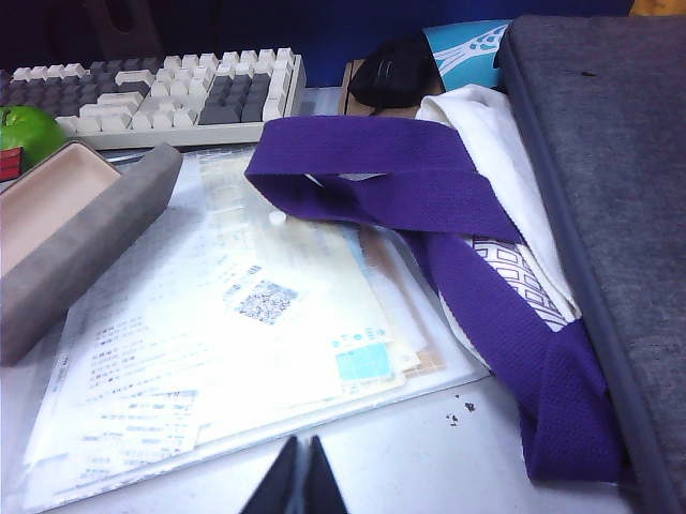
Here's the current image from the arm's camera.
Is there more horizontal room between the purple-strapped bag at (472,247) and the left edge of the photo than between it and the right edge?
Yes
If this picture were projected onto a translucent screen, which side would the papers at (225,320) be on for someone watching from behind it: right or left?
Right
